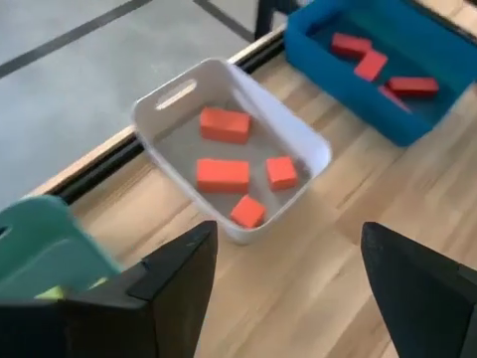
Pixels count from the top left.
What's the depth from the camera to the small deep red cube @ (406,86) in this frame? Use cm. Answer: 48.2 cm
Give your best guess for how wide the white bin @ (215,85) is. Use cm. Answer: 20.1 cm
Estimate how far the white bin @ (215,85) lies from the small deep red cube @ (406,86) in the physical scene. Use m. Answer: 0.286 m
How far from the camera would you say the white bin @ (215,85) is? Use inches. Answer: 16.2 in
